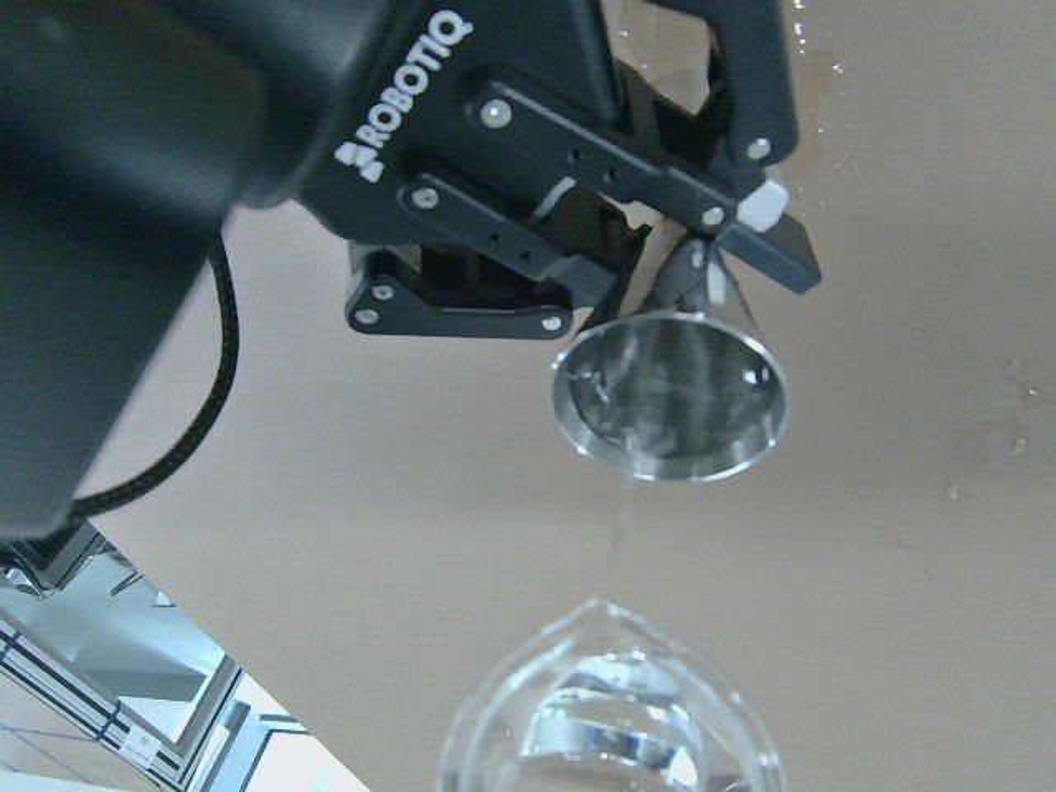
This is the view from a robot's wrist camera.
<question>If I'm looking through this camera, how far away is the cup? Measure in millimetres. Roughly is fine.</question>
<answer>163 mm</answer>
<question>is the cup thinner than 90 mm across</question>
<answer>yes</answer>
